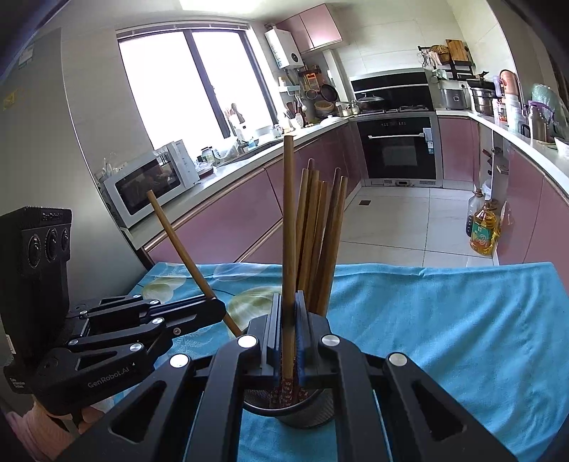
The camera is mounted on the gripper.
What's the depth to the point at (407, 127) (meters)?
1.585 meters or so.
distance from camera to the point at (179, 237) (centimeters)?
Around 76.8 centimeters.
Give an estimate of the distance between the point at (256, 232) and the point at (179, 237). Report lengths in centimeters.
About 42.5 centimeters apart.
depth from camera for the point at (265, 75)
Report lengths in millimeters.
1796 millimeters.
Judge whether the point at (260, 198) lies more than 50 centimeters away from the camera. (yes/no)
Yes.
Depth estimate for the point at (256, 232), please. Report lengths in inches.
Its depth is about 43.4 inches.
